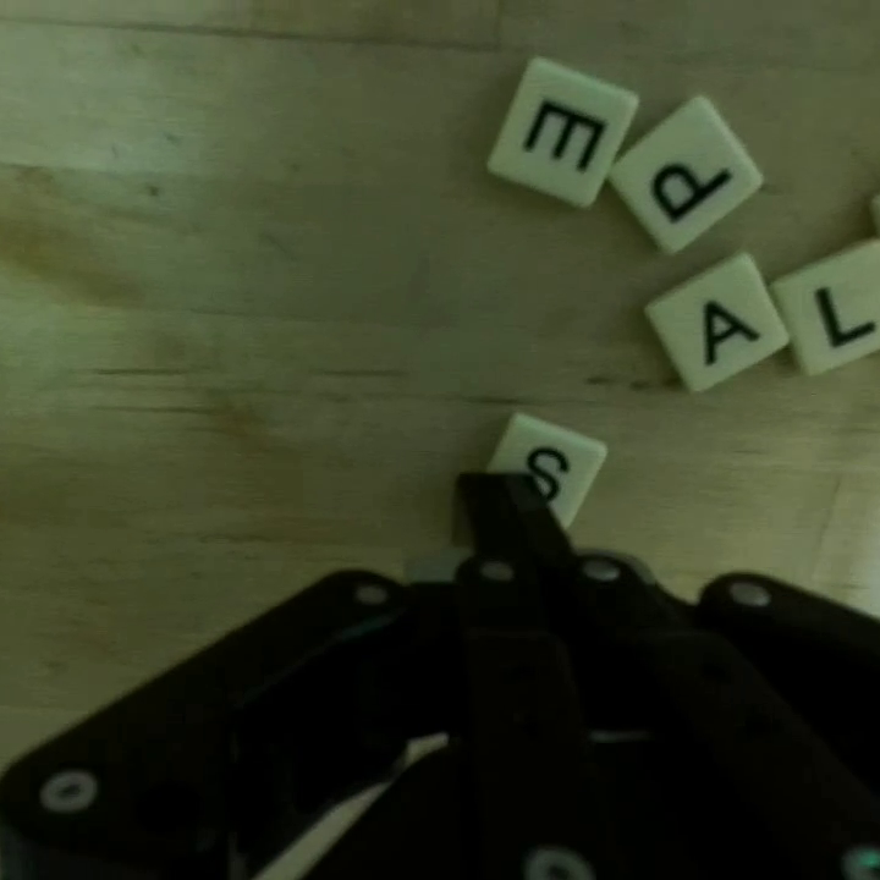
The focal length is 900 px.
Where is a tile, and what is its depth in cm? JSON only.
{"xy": [570, 114], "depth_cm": 14.4}
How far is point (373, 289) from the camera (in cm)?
16.1
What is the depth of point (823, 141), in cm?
14.8
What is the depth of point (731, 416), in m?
0.17
